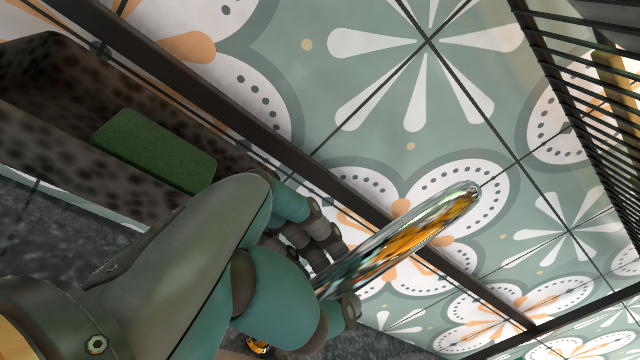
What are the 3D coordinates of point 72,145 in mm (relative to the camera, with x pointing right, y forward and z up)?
(-161, 184, 23)

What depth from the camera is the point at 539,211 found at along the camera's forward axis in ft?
1.653

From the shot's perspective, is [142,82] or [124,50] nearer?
[124,50]

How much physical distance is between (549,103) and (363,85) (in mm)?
257

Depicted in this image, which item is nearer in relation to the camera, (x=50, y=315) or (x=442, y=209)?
(x=50, y=315)

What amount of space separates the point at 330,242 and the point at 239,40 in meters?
0.235

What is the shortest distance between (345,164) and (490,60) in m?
0.215

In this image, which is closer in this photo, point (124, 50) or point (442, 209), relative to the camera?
point (442, 209)

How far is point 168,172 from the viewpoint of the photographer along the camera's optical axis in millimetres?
240

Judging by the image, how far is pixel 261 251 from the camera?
100mm

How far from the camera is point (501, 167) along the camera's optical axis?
0.434 metres

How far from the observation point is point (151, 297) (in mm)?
69

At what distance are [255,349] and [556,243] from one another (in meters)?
0.607

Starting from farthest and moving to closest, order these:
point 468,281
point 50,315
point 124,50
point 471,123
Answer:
point 468,281, point 471,123, point 124,50, point 50,315

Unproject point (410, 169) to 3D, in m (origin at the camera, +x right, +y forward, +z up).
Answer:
(0.135, 0.419, 0.016)

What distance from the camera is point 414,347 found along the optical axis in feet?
2.574

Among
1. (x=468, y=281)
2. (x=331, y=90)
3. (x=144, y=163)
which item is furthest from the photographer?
(x=468, y=281)

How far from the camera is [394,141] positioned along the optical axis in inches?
15.25

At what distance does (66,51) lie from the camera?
0.244 meters

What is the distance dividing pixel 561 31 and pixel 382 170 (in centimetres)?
25.8

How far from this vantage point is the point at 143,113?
11.11 inches

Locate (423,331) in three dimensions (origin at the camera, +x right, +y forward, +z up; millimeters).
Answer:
(275, 748, -402)

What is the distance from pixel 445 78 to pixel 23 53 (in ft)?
1.305
